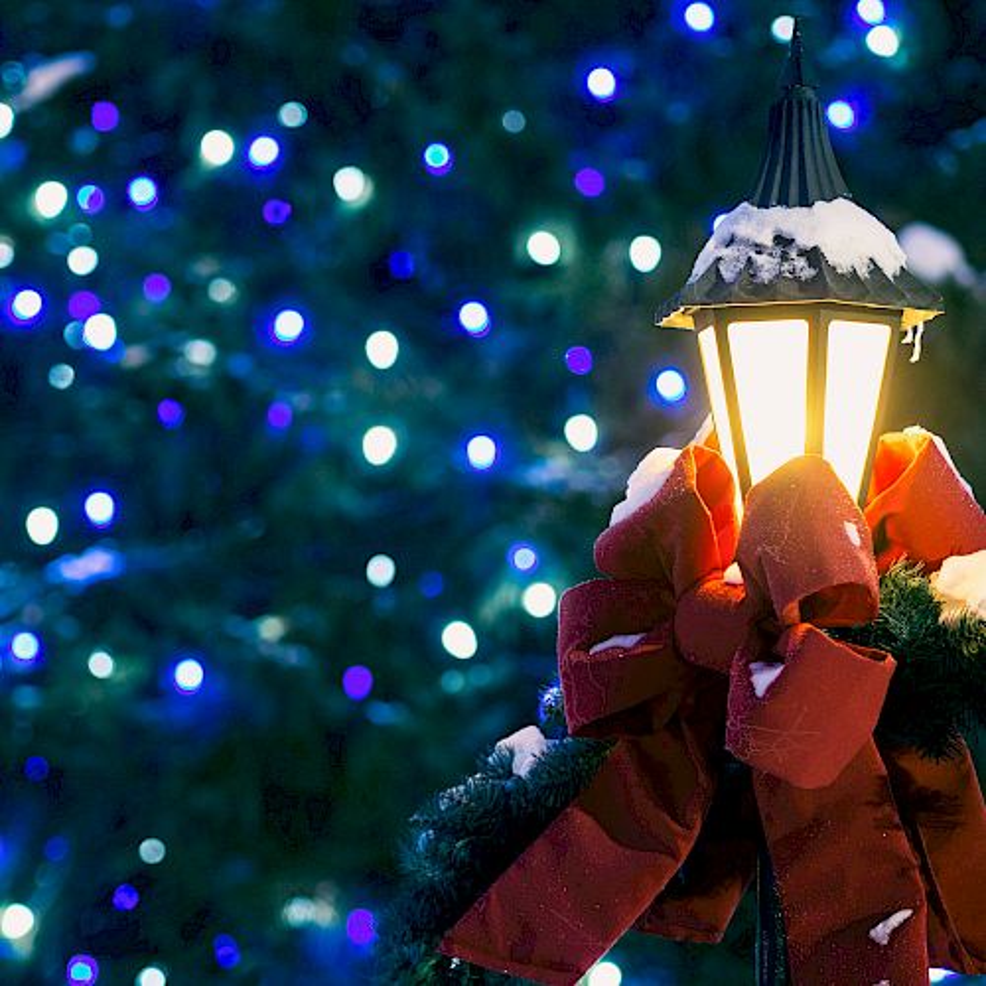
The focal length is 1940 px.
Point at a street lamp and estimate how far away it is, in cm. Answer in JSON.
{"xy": [799, 306], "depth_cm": 160.3}
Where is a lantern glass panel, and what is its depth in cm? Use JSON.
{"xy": [852, 395], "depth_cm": 162.9}
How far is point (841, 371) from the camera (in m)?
1.614
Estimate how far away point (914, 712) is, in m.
1.534
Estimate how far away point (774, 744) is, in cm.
144.4
